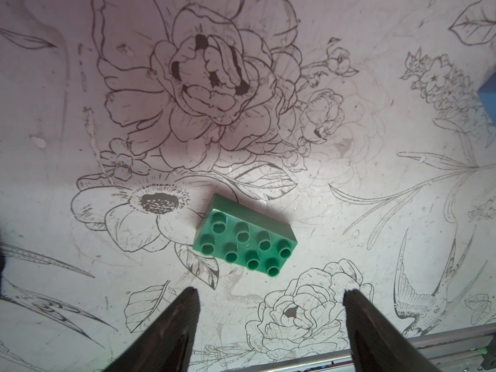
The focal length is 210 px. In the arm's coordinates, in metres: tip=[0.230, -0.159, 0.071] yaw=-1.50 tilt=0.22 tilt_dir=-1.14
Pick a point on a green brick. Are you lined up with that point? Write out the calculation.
Green brick: pixel (239, 235)
Spot straight below the gripper: (260, 237)
Gap right in the image ≈ -0.013 m
Gap up in the image ≈ 0.003 m
Image right, in the arm's axes = (cos(yaw), sin(yaw)) = (cos(-1.50), sin(-1.50)) = (0.071, -0.997)
Image up, in the arm's axes = (-sin(yaw), cos(yaw)) = (0.997, 0.071)
Move = gap right * image right + gap up * image up = -0.013 * (0.071, -0.997) + 0.003 * (0.997, 0.071) = (0.002, 0.013) m
New position = tip + move = (0.230, -0.159) + (0.002, 0.013) = (0.232, -0.146) m
Distance to move = sqrt(0.002^2 + 0.013^2) = 0.013 m
Lined up (within 0.02 m)? 0.013 < 0.02, so yes
